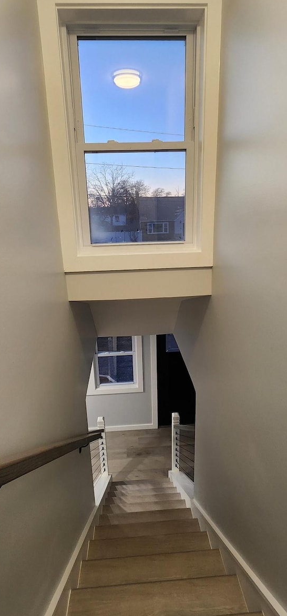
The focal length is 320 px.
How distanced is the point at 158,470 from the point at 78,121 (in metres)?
4.68

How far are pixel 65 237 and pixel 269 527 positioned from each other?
168cm

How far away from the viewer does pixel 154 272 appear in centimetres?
204

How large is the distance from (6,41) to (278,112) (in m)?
0.96

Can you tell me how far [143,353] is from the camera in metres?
5.45

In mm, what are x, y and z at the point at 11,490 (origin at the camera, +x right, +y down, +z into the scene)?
(-427, 590, 1071)

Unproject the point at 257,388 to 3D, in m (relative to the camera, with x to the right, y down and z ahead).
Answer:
(0.46, 0.32, 1.31)

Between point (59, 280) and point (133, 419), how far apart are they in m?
4.50

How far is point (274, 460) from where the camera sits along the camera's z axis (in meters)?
1.20

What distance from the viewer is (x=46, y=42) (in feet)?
5.06

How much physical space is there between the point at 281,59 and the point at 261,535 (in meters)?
1.75

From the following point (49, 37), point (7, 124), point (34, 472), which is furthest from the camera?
point (49, 37)

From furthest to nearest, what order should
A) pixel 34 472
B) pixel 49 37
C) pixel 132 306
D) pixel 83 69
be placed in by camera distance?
pixel 132 306
pixel 83 69
pixel 49 37
pixel 34 472

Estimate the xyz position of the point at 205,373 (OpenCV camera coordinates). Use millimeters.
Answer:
(451, 472, 2372)

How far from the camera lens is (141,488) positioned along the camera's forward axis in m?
4.12

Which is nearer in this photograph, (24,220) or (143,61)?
(24,220)

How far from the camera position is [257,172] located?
1174 millimetres

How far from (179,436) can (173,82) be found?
4626 millimetres

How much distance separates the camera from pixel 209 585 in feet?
5.34

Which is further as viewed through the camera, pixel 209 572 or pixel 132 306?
pixel 132 306

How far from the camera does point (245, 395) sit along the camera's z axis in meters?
1.46

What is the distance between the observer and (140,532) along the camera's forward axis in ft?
7.88

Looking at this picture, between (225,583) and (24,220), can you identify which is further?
(225,583)
